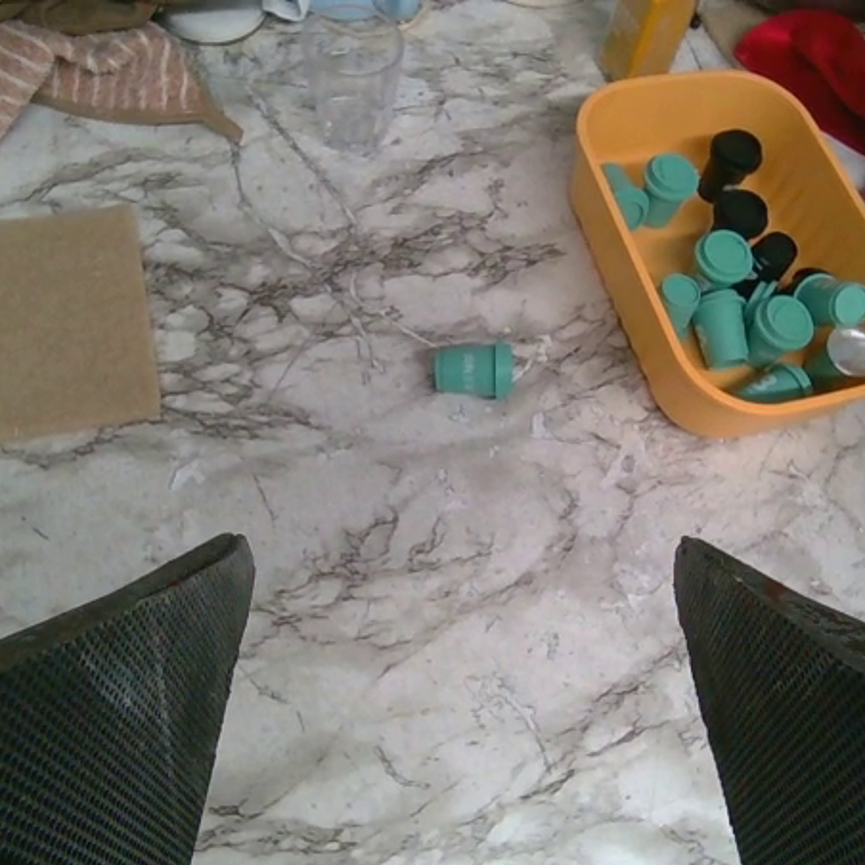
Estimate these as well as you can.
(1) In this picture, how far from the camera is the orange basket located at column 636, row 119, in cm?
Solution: 50.1
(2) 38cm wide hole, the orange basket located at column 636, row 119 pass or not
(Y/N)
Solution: Y
